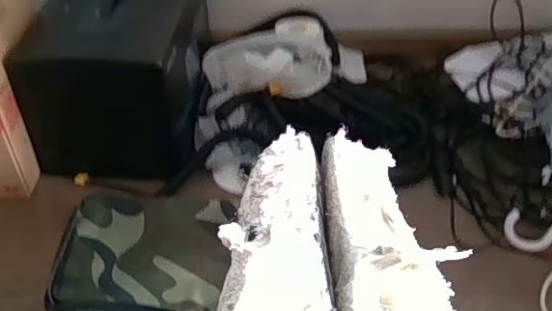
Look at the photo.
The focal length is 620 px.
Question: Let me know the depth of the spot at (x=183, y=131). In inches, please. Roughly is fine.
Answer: 43in

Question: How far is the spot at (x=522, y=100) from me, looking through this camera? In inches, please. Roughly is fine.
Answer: 45in

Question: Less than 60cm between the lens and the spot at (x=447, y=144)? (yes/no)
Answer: no

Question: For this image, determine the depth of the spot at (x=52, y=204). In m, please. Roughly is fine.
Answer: 1.09m

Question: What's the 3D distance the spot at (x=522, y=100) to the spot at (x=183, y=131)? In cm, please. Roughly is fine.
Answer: 61cm

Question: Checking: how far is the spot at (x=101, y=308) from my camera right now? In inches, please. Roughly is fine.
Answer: 28in

